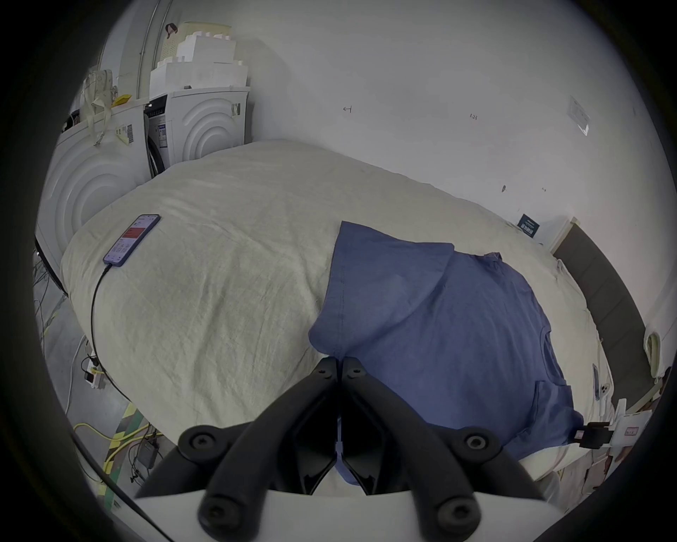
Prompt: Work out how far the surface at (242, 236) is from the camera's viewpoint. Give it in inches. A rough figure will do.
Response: 14 in.

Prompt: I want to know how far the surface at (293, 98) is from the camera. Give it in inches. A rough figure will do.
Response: 34 in.

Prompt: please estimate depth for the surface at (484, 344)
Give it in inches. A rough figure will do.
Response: 11 in.

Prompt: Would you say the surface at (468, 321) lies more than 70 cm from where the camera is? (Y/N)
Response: N.

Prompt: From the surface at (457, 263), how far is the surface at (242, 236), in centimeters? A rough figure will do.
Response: 47 cm.

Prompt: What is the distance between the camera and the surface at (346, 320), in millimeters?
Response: 268 mm.

